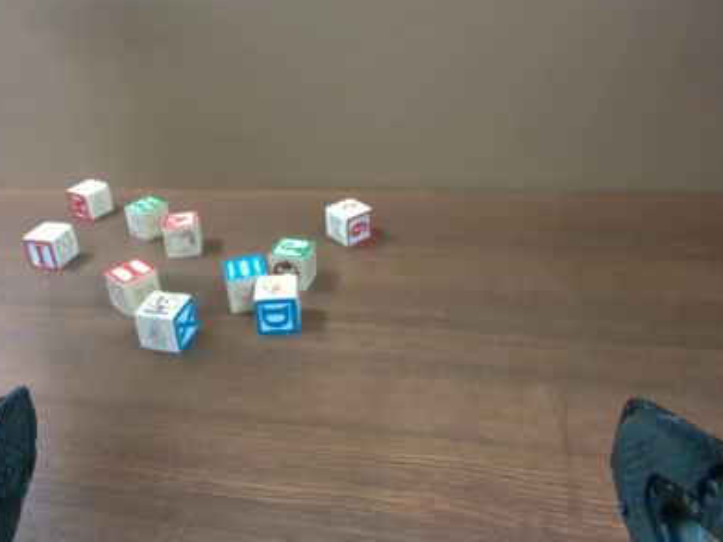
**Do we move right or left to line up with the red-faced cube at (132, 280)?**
left

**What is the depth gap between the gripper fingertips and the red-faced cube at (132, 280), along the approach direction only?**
30 cm

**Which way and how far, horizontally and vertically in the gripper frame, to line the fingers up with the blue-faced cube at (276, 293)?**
left 4 cm, down 15 cm

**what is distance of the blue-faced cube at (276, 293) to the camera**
41 cm

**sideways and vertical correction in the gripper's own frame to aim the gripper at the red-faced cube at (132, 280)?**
left 14 cm, down 16 cm

